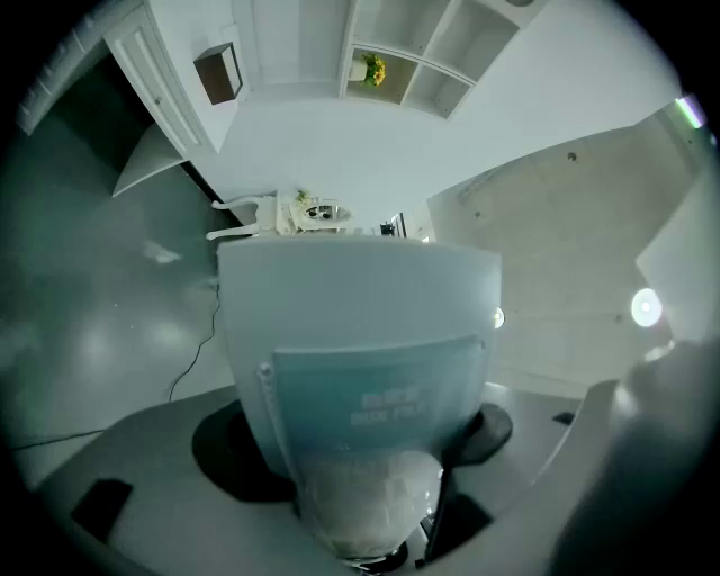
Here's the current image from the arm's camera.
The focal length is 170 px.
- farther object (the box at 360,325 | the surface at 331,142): the surface at 331,142
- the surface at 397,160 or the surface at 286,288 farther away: the surface at 397,160
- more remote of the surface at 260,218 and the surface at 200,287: the surface at 260,218
